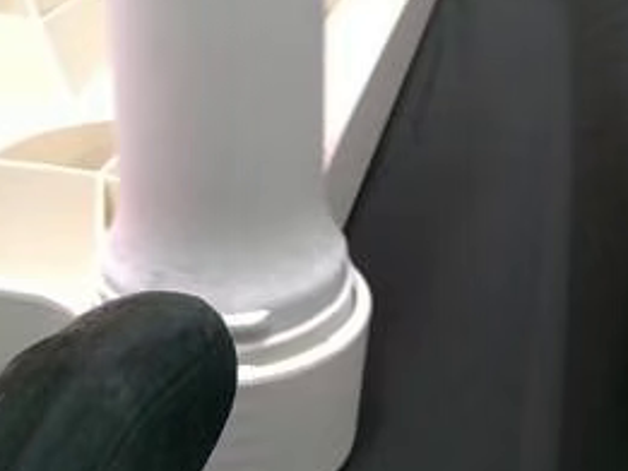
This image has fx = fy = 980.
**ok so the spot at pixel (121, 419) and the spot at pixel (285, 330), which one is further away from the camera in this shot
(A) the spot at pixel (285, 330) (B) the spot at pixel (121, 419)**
A

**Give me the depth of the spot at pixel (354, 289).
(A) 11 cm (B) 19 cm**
B

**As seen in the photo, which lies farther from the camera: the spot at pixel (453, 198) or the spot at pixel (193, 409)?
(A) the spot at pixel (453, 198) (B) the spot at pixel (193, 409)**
A

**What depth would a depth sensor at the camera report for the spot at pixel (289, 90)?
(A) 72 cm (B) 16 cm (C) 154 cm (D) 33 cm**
B

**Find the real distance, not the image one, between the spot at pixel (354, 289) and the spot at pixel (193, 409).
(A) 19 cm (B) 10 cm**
B

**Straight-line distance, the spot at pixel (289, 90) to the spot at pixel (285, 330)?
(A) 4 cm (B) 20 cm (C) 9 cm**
A

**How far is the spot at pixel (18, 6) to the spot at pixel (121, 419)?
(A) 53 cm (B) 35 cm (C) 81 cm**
B

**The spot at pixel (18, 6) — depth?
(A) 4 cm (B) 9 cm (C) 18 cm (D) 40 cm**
D

